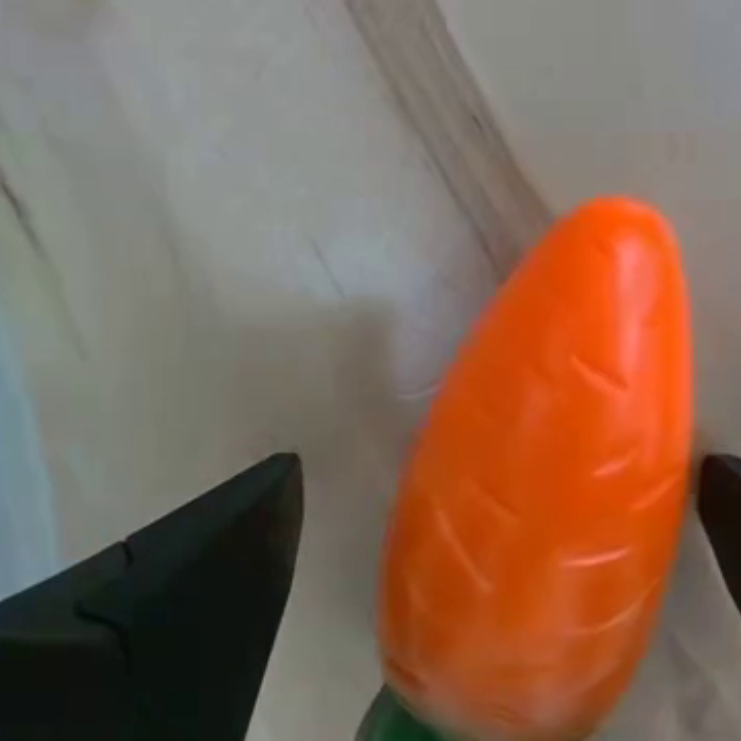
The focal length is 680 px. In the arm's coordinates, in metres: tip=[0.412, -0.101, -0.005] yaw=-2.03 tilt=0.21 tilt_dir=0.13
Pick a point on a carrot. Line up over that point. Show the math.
Carrot: pixel (542, 484)
Going straight down, the gripper lands at: (526, 482)
Offset right in the picture ≈ 0.002 m
Offset up in the picture ≈ 0.007 m
Picture right, in the arm's axes = (cos(yaw), sin(yaw)) = (cos(-2.03), sin(-2.03)) = (-0.443, -0.896)
Picture up, in the arm's axes = (-sin(yaw), cos(yaw)) = (0.896, -0.443)
Move = offset right × picture right + offset up × picture up = 0.002 × (-0.443, -0.896) + 0.007 × (0.896, -0.443) = (0.005, -0.005) m
New position = tip + move = (0.412, -0.101) + (0.005, -0.005) = (0.417, -0.106) m
Length of the move = √(0.005² + (-0.005)²) = 0.007 m
Lined up already (within 0.02 m)? 0.007 < 0.02, so yes
